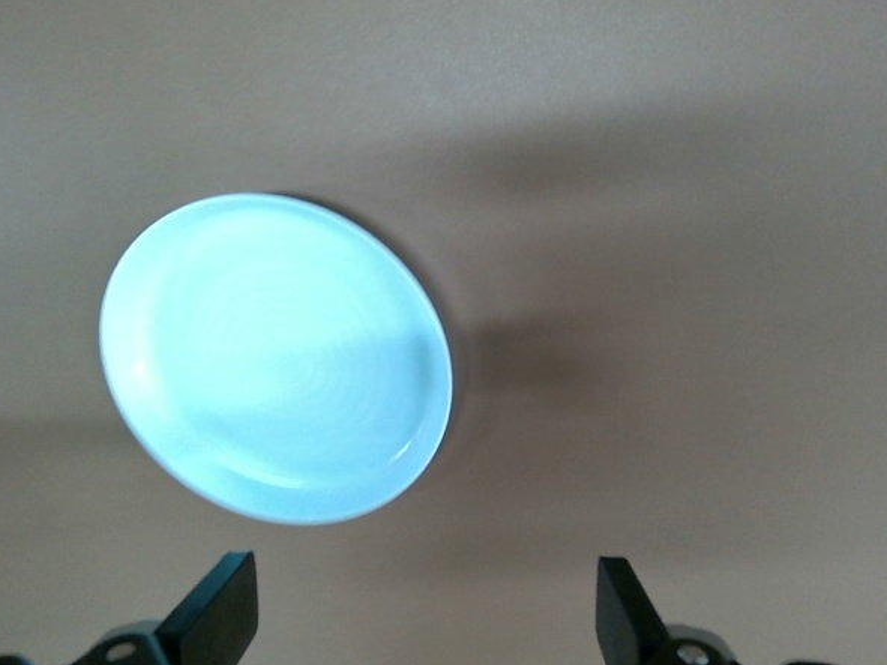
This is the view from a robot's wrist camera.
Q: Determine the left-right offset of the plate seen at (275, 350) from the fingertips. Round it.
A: Left: 4 inches.
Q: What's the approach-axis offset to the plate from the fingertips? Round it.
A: Approximately 6 inches.
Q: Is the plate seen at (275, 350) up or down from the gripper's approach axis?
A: Up.
